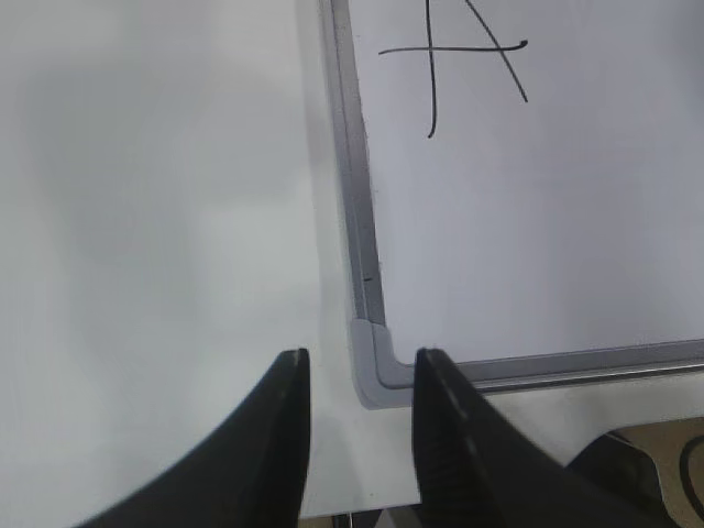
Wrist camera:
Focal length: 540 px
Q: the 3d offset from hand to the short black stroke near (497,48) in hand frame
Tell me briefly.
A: Roughly 10.3 cm right, 6.7 cm up and 33.1 cm forward.
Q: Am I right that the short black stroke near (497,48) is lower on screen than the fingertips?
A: No.
